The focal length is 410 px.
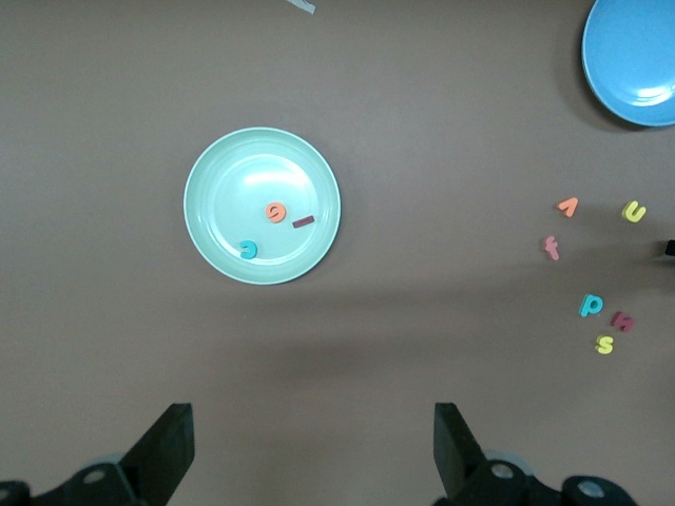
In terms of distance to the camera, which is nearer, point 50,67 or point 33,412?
point 50,67

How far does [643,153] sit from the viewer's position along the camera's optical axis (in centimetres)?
53.8

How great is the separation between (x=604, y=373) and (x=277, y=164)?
53.8 cm

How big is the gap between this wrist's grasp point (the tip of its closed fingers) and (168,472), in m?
0.058

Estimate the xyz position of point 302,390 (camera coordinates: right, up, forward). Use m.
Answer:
(-0.054, -0.185, 0.569)

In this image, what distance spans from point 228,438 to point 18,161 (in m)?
0.464

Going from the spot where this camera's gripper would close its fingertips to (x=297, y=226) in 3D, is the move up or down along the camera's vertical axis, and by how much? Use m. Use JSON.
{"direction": "up", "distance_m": 0.103}

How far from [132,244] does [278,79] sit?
0.290m

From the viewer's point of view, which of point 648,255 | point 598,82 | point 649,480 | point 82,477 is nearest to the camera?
point 82,477

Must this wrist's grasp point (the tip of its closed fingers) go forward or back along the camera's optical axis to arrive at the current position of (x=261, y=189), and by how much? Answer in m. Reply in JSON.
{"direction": "forward", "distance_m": 0.367}

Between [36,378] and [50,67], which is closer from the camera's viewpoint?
[50,67]

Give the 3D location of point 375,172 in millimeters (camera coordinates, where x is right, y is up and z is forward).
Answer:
(46, 112, 536)

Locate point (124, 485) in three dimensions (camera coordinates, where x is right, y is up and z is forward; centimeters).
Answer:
(-5.4, -5.7, 10.1)

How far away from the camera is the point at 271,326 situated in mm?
558

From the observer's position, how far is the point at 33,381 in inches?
22.15

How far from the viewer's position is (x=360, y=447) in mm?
580

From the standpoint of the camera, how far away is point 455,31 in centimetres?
51.7

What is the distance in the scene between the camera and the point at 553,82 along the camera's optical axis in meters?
0.526

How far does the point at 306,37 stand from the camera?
516 mm

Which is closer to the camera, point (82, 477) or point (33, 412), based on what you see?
point (82, 477)

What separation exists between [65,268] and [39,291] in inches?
1.95

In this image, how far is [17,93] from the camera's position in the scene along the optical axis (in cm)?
51.9

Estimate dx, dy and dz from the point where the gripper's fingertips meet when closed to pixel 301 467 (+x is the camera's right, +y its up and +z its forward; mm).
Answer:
(-47, -239, 418)

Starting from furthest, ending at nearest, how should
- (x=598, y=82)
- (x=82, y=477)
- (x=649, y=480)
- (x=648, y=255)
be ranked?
(x=649, y=480)
(x=648, y=255)
(x=598, y=82)
(x=82, y=477)

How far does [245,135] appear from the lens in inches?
20.21

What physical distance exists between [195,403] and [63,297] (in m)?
0.229

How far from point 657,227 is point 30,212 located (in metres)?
0.842
